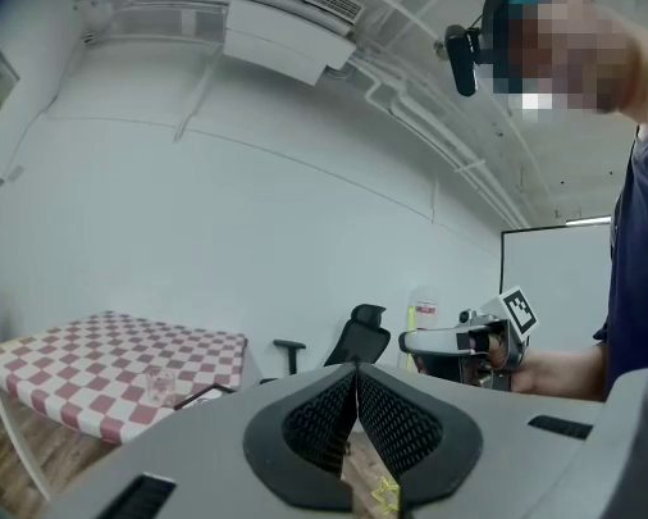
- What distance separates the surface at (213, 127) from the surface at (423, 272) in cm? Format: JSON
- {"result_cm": 235}
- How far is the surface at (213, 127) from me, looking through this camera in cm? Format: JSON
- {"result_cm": 128}
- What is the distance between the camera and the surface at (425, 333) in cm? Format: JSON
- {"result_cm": 18}
